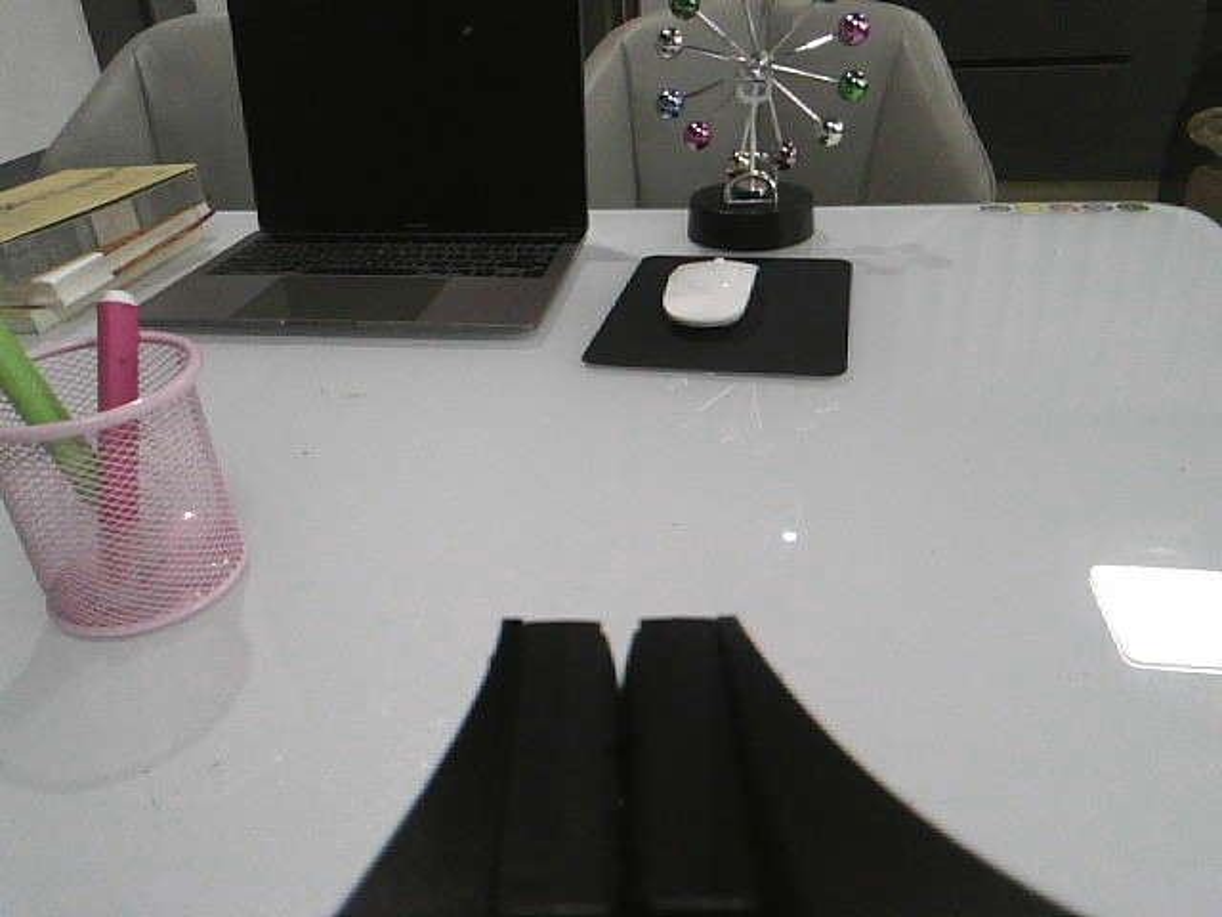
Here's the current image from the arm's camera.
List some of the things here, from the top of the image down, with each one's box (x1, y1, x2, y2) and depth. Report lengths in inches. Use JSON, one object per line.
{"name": "laptop", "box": [141, 0, 588, 334], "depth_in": 31.9}
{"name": "gray chair", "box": [586, 0, 997, 208], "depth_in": 36.6}
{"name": "colorful ball desk ornament", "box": [655, 0, 871, 250], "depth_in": 30.1}
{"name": "gray chair", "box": [38, 13, 254, 210], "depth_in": 46.5}
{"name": "book", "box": [0, 164, 206, 283], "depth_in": 27.1}
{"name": "book", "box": [0, 204, 212, 308], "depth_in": 27.7}
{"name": "book", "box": [0, 218, 206, 334], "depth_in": 32.4}
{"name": "black mouse pad", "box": [582, 256, 852, 376], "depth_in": 24.8}
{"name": "white computer mouse", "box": [663, 258, 758, 327], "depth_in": 24.7}
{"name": "pink marker", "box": [97, 290, 139, 573], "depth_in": 15.4}
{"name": "pink mesh pen holder", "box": [0, 331, 246, 636], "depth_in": 14.4}

